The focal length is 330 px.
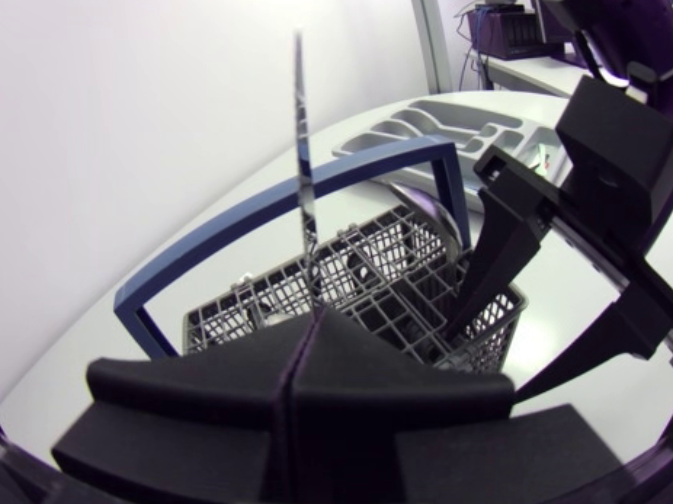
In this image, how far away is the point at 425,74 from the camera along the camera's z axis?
3.819 feet

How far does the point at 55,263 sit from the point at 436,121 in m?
0.80

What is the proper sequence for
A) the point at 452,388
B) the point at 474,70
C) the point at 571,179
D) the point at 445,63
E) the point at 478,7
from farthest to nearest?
1. the point at 474,70
2. the point at 478,7
3. the point at 445,63
4. the point at 571,179
5. the point at 452,388

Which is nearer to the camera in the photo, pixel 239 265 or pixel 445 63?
pixel 239 265

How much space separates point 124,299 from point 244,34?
69.6cm

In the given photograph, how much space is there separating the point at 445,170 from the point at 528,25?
1307mm

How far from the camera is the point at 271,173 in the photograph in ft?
2.26

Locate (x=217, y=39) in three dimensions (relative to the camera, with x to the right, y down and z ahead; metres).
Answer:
(-0.254, -0.447, 0.562)

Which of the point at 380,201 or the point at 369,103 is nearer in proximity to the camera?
the point at 380,201

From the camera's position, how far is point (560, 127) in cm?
8.9

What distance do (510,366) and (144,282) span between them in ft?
0.98

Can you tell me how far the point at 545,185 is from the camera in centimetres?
13.9

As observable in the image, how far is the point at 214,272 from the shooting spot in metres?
0.49

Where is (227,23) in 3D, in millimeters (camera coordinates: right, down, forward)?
(-238, -491, 562)

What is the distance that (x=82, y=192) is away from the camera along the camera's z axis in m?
0.46

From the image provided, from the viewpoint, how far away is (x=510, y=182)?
14.8cm

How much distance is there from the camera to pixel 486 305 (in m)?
0.17

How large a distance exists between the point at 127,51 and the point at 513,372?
2.464ft

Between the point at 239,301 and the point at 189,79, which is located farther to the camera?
the point at 189,79

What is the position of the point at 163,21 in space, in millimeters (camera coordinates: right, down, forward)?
(-340, -445, 460)

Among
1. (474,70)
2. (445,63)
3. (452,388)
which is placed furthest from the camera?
(474,70)

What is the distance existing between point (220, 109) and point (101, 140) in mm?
267

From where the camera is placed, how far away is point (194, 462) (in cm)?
3.3
